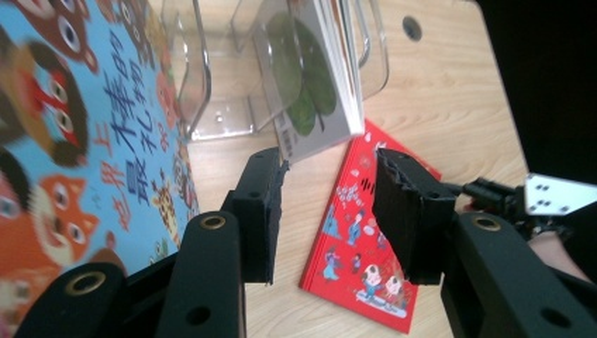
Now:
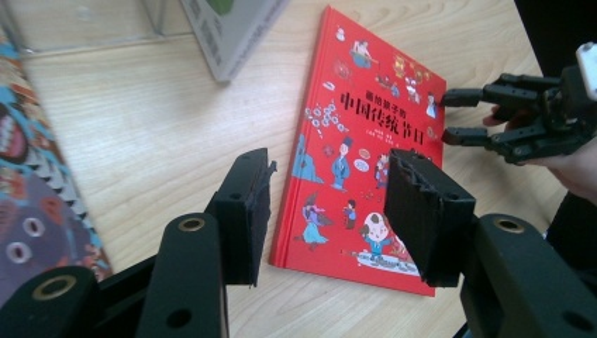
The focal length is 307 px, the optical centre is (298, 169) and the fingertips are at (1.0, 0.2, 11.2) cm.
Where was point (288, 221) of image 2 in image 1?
[315, 261]
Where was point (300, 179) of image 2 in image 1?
[327, 234]
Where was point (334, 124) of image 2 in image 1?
[354, 200]
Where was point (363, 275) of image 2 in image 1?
[359, 307]
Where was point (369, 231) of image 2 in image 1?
[367, 277]
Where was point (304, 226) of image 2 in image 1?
[325, 266]
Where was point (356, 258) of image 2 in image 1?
[356, 294]
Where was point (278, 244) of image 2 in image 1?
[306, 274]
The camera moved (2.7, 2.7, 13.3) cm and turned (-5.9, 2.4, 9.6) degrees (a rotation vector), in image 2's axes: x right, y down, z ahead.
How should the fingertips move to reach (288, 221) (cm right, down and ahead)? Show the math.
Match in image 1: (315, 261)
Lens distortion: small
Corrected for the turn = (315, 261) rotated by (5.9, -2.4, -9.6) degrees = (314, 225)
Parallax in x = 314 - 288 = 26 px
Pixels from centre = 314 - 298 = 16 px
Depth = (focal length * move right - pixels from centre * move ahead) / parallax = (307 * 2.7 - 16 * 13.3) / 26 = (828.9 - 212.8) / 26 = 616.1 / 26 = 23.7 cm
Right of the camera = (x - centre x) * depth / focal length = (288 - 298) * 23.7 / 307 = -0.8 cm
Down from the camera = (y - centre y) * depth / focal length = (221 - 169) * 23.7 / 307 = 4.0 cm
From the fingertips = (right, down, depth) - fingertips = (-0.8, 4.0, 23.7) - (1.0, 0.2, 11.2) = (-1.8, 3.8, 12.5) cm
Between the fingers? no
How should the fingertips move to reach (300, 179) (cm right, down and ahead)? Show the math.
Match in image 1: (327, 234)
Lens distortion: small
Corrected for the turn = (327, 234) rotated by (5.9, -2.4, -9.6) degrees = (321, 197)
Parallax in x = 321 - 300 = 21 px
Pixels from centre = 321 - 298 = 23 px
Depth = (focal length * move right - pixels from centre * move ahead) / parallax = (307 * 2.7 - 23 * 13.3) / 21 = (828.9 - 305.9) / 21 = 523 / 21 = 24.9 cm
Right of the camera = (x - centre x) * depth / focal length = (300 - 298) * 24.9 / 307 = 0.2 cm
Down from the camera = (y - centre y) * depth / focal length = (179 - 169) * 24.9 / 307 = 0.8 cm
From the fingertips = (right, down, depth) - fingertips = (0.2, 0.8, 24.9) - (1.0, 0.2, 11.2) = (-0.8, 0.6, 13.7) cm
Between the fingers? no
